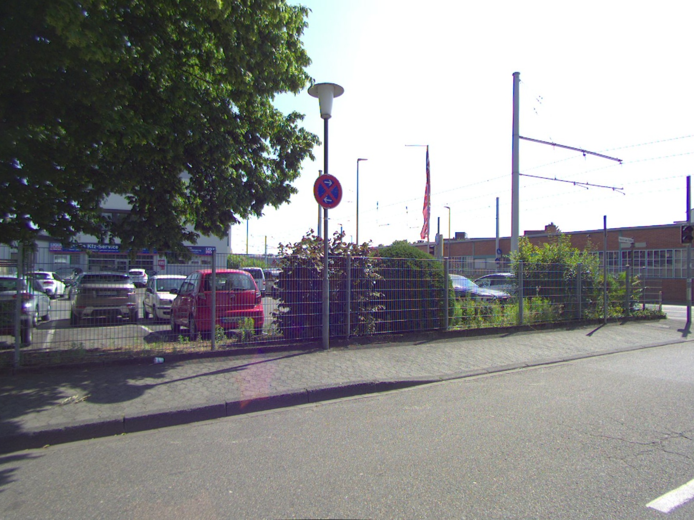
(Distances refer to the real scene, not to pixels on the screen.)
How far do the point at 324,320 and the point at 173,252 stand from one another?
2876mm

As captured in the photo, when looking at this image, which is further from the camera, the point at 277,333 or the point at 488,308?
the point at 488,308

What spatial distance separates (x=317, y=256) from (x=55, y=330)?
7.04 m

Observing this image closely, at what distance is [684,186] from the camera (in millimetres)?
13948

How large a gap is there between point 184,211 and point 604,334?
9.84 m

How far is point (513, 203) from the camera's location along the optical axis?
18552mm

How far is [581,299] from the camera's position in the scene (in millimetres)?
13491

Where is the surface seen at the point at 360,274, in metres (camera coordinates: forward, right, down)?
(8.49, 0.26, 0.28)

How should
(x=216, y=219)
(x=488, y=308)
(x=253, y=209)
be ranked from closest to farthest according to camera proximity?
(x=253, y=209)
(x=216, y=219)
(x=488, y=308)

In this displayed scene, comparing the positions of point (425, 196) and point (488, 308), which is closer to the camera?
point (488, 308)

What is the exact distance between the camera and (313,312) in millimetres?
8059

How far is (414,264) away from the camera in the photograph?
30.8 ft

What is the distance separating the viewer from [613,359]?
7585 millimetres

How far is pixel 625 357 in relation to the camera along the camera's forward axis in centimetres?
770

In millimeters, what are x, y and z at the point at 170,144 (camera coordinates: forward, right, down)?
(5717, -2408, -1516)

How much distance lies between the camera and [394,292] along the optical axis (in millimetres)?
9193

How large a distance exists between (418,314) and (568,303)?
5405 mm

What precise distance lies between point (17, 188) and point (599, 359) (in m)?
9.92

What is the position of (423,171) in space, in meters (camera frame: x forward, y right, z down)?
(21.77, 3.81, -4.29)

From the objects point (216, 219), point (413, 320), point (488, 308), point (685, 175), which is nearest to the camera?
point (216, 219)

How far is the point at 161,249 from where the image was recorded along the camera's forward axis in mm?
7625

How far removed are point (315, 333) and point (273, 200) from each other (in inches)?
98.0

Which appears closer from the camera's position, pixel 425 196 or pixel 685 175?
pixel 685 175
